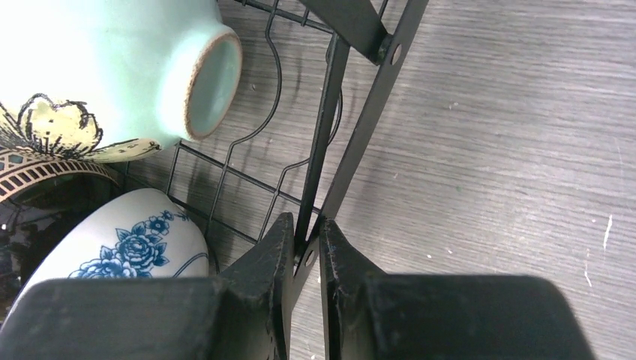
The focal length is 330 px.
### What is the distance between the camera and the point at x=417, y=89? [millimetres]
172 mm

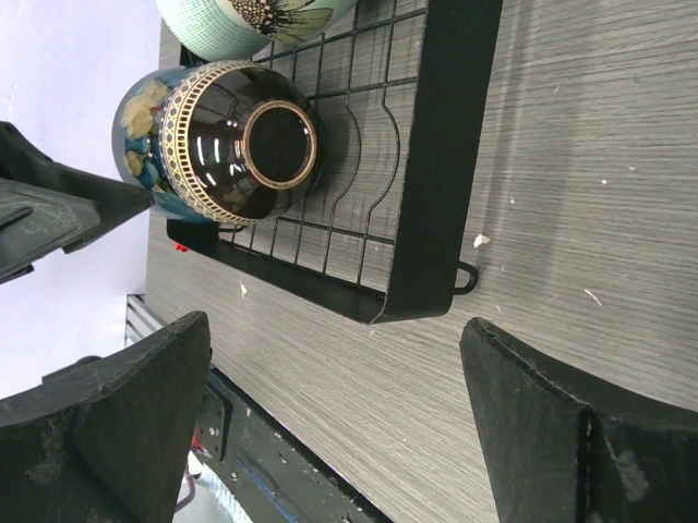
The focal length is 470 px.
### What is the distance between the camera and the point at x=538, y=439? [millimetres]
92 mm

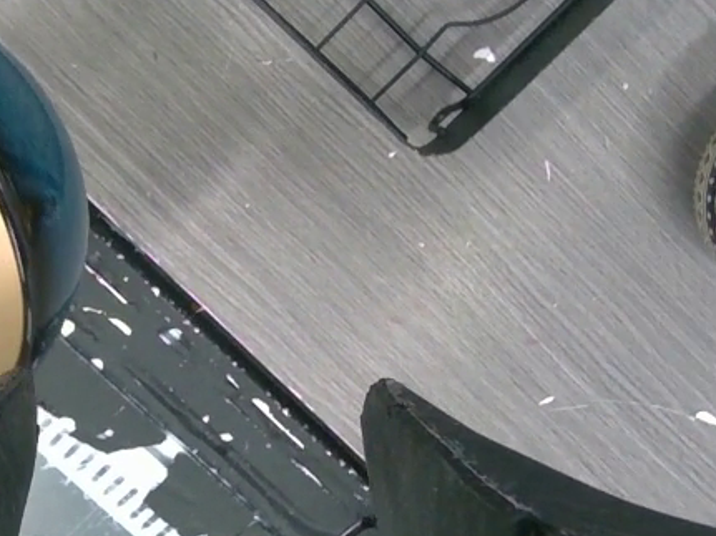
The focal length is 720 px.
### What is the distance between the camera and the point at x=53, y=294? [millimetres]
161 mm

